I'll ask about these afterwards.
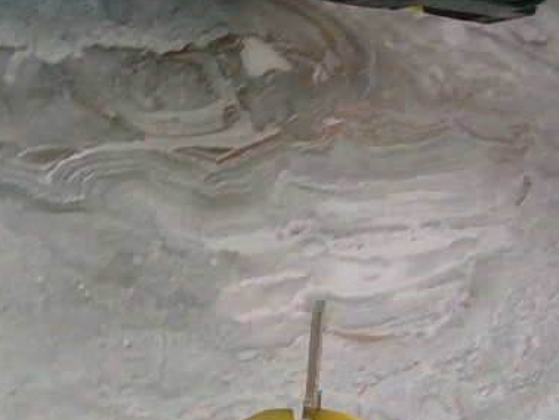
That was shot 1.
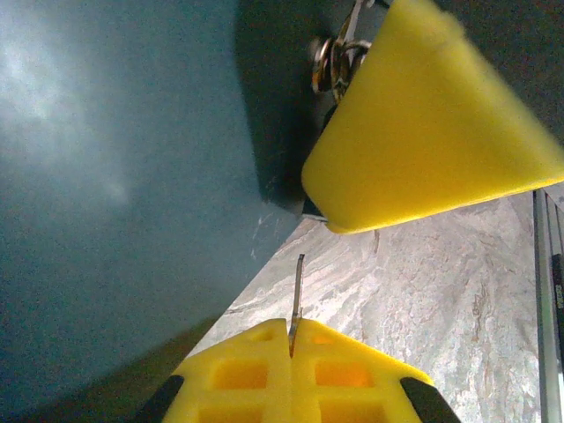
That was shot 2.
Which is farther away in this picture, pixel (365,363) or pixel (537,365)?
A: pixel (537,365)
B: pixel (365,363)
A

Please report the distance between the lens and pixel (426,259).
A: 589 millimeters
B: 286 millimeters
B

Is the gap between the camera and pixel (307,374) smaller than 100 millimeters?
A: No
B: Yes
B

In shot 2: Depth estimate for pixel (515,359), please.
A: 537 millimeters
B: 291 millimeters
B

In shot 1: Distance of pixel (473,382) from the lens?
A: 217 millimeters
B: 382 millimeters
A

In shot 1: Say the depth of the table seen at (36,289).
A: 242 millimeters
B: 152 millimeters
B

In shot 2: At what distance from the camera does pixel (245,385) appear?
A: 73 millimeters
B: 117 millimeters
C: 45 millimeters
A

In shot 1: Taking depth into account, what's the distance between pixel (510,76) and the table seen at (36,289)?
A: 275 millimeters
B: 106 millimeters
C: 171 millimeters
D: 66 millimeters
A

